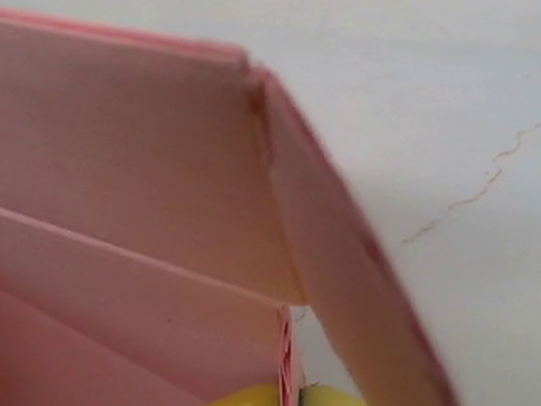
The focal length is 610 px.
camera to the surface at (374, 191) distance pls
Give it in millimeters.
254 mm
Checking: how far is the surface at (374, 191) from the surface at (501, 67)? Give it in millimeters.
109 mm
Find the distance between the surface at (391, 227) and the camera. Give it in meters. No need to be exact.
0.24 m
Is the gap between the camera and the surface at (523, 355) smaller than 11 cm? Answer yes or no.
No
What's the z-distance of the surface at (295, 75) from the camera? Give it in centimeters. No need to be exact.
31 cm
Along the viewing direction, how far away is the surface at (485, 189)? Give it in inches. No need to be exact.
10 in
